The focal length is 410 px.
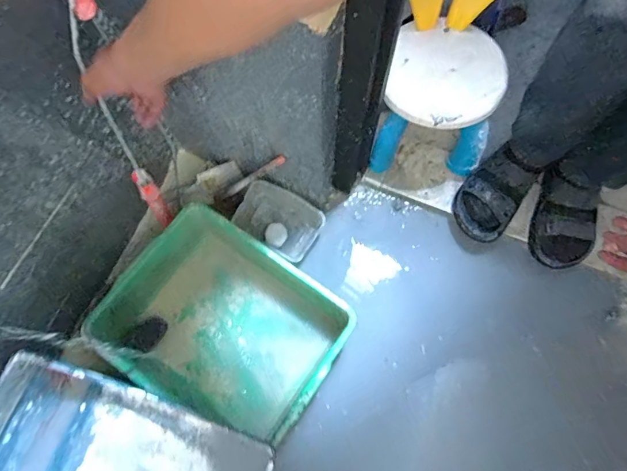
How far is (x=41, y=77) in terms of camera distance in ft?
1.75

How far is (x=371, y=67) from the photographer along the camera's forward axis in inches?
21.99

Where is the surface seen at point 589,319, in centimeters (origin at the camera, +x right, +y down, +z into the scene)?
(56.8, 17.2, 83.4)

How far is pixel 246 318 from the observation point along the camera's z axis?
819 millimetres

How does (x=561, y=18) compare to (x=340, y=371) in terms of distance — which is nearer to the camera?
(x=340, y=371)

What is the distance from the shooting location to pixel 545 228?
813mm

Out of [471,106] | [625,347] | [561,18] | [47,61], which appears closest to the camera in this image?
[47,61]

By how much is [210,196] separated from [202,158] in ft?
0.31

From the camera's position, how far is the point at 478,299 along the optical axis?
0.87m

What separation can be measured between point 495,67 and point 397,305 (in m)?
0.49

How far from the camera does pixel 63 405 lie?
56.6cm

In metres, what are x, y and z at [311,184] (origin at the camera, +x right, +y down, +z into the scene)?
(-0.004, -0.097, 0.776)

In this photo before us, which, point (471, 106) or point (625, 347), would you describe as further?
point (625, 347)

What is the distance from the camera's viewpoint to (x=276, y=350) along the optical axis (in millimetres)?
805

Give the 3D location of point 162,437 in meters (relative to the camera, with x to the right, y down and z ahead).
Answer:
(-0.206, 0.275, 0.554)

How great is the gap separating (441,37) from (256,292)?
60.7 cm

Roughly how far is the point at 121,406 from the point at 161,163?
19.86 inches

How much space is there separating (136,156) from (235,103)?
0.906 feet

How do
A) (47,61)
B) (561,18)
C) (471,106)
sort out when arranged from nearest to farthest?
1. (47,61)
2. (471,106)
3. (561,18)

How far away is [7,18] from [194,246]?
458 millimetres

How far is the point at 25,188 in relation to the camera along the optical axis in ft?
1.89

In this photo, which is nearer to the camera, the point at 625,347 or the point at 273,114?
the point at 273,114

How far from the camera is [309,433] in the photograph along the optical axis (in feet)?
2.67
